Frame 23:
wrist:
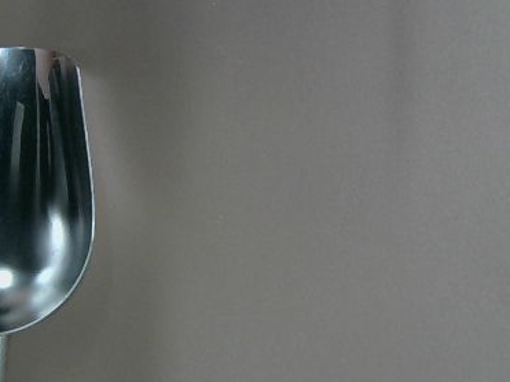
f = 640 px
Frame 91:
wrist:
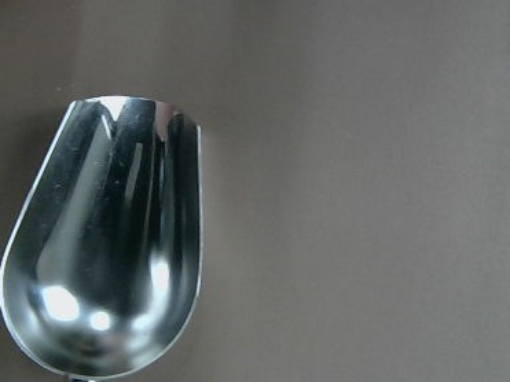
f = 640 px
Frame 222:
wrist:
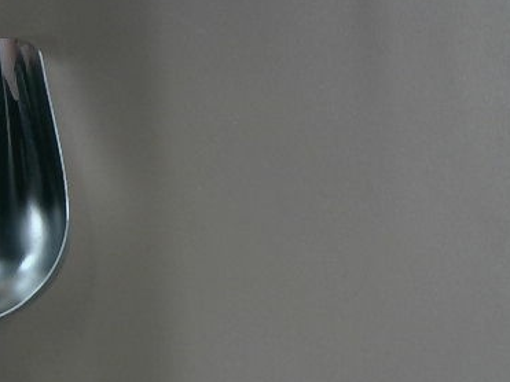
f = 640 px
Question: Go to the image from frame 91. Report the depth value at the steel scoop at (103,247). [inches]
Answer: 12.9 inches.

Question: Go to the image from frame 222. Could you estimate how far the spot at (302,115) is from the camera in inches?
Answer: Approximately 13.5 inches.

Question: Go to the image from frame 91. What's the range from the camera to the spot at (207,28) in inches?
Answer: The depth is 14.0 inches.

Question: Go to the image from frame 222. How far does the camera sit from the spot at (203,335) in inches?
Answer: It's 13.7 inches away.

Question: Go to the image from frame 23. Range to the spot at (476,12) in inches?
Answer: Around 13.4 inches.

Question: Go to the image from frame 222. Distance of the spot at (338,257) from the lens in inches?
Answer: It's 13.6 inches away.

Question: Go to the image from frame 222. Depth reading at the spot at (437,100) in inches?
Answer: About 13.4 inches.

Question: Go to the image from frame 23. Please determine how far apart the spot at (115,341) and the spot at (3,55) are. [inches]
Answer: About 6.4 inches.

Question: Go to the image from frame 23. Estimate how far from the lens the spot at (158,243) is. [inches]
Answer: I'd estimate 13.6 inches.

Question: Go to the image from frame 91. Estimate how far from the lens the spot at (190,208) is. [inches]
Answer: Approximately 13.2 inches.

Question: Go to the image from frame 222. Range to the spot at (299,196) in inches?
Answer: Looks like 13.5 inches.

